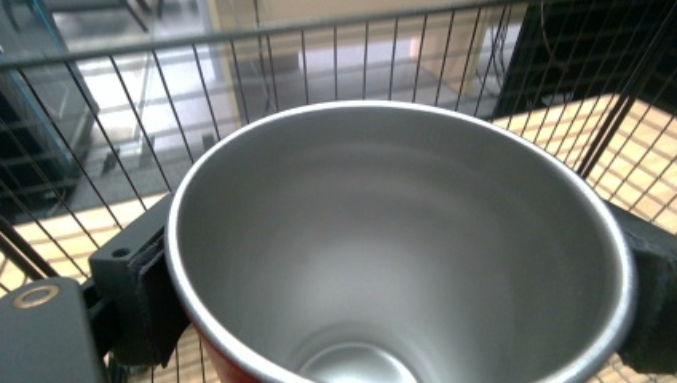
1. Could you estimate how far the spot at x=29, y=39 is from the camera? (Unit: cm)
The spot at x=29, y=39 sits about 112.9 cm away.
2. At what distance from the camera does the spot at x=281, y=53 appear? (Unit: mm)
About 1361 mm.
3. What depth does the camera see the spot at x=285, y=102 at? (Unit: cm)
Approximately 164.0 cm.
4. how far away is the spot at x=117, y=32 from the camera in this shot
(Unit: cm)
Looks like 242.6 cm.
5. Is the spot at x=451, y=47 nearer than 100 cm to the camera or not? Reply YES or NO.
NO
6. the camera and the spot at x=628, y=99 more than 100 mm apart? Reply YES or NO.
YES
